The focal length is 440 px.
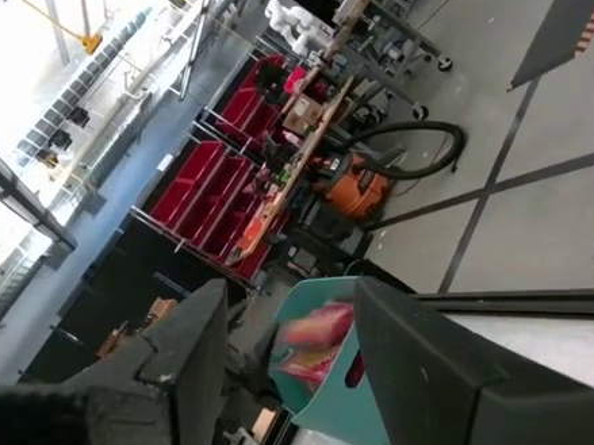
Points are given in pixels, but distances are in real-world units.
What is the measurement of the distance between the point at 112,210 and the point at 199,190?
3.150 ft

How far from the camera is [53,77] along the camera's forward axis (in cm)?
377.0

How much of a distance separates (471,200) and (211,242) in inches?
105.69

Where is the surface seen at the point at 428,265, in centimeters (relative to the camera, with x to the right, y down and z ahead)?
(66.2, 22.1, 233.3)

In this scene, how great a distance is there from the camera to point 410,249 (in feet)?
8.482

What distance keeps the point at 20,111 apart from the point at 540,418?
4.374 metres

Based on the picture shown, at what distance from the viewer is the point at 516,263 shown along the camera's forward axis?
181.9 centimetres

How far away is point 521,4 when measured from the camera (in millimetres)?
3293

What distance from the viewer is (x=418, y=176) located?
2.914 metres

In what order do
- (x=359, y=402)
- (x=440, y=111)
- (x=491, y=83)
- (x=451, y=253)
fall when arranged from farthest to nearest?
(x=440, y=111), (x=491, y=83), (x=451, y=253), (x=359, y=402)

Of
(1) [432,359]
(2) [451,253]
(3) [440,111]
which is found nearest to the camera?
(1) [432,359]

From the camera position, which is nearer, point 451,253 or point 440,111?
point 451,253

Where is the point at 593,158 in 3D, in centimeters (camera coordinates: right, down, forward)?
(112.5, -24.4, 180.3)

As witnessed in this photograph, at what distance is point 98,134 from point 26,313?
1.926 metres

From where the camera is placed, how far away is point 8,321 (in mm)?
4021

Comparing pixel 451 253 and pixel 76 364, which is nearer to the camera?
pixel 451 253

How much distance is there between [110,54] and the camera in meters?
4.147

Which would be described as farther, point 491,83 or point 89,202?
point 89,202

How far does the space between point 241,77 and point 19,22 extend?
2443mm

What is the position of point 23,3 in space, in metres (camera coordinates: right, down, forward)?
(-1.987, -1.600, 2.955)

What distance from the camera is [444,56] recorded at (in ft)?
13.040

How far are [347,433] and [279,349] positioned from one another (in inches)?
6.13

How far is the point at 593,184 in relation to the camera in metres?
1.725
